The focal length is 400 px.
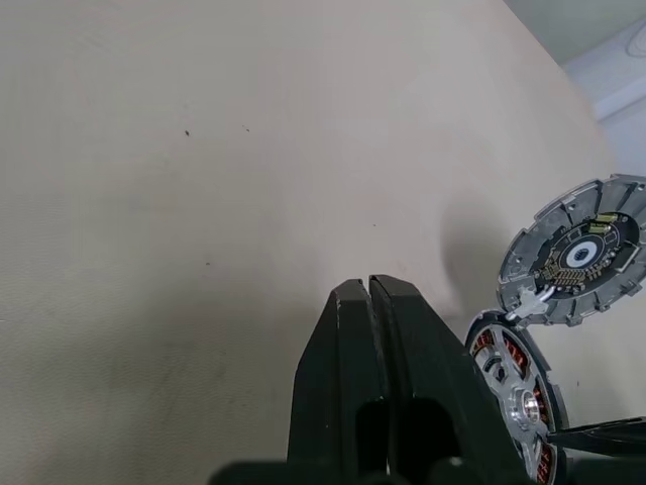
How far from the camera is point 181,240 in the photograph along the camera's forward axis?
13.5 cm

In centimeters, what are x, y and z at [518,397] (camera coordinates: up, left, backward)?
(-6.9, -8.8, -18.1)

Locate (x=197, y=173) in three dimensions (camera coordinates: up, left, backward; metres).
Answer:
(0.027, 0.048, -0.152)

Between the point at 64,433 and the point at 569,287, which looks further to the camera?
the point at 569,287

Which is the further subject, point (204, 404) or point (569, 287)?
point (569, 287)

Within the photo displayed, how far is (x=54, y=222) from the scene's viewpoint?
0.118 m

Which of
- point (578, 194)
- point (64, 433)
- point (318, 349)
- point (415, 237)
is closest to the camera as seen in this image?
point (318, 349)

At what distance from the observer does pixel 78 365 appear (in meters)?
0.108

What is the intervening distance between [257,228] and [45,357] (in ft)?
0.261

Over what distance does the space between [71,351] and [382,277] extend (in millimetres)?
86

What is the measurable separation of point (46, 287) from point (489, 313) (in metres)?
0.176

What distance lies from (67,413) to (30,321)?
26 mm

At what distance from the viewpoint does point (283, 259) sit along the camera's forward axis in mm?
160

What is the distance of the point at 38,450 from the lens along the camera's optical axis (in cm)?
9.9

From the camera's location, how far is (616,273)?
0.632 ft

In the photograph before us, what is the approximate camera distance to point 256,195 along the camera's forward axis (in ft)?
0.543

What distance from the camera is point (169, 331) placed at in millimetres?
122

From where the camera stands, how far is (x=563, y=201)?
168mm

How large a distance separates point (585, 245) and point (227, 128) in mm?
171

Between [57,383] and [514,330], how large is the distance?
0.184 meters

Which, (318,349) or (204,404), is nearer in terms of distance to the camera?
(318,349)

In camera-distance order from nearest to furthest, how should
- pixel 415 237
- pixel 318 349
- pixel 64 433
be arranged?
pixel 318 349 → pixel 64 433 → pixel 415 237

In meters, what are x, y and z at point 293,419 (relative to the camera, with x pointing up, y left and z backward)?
(-0.026, 0.005, -0.061)
